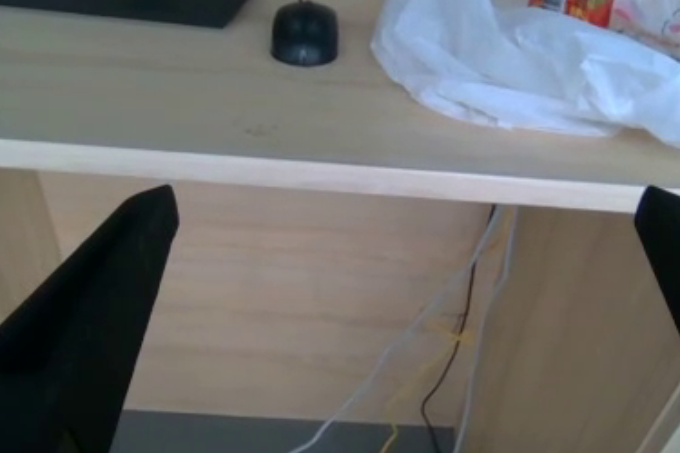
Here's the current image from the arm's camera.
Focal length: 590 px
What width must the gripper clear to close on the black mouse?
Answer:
Approximately 4.8 centimetres
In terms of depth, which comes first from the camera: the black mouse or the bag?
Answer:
The bag
